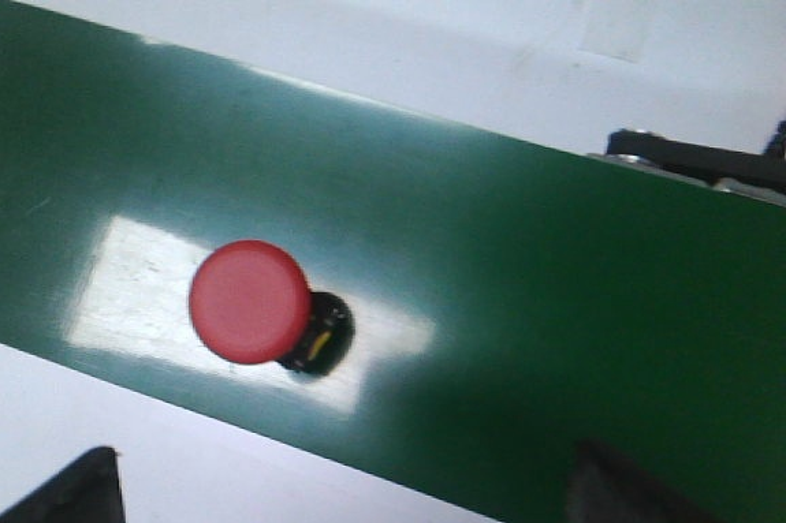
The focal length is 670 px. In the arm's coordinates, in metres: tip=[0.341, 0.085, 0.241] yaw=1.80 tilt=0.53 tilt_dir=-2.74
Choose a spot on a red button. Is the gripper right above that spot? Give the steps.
Red button: at (249, 290)
Going straight down, the gripper lands at: (398, 452)
Gap right in the picture: about -0.023 m
Gap up in the picture: about 0.040 m
Picture right, in the arm's axes = (cos(yaw), sin(yaw)) = (cos(1.80), sin(1.80)) = (-0.227, 0.974)
Picture up, in the arm's axes = (-sin(yaw), cos(yaw)) = (-0.974, -0.227)
Move = gap right * picture right + gap up * picture up = -0.023 * (-0.227, 0.974) + 0.040 * (-0.974, -0.227) = (-0.034, -0.031) m
New position = tip + move = (0.341, 0.085) + (-0.034, -0.031) = (0.307, 0.054) m
Length of the move = sqrt((-0.034)^2 + (-0.031)^2) = 0.046 m
Lined up (within 0.02 m)? 0.046 >= 0.02, so no
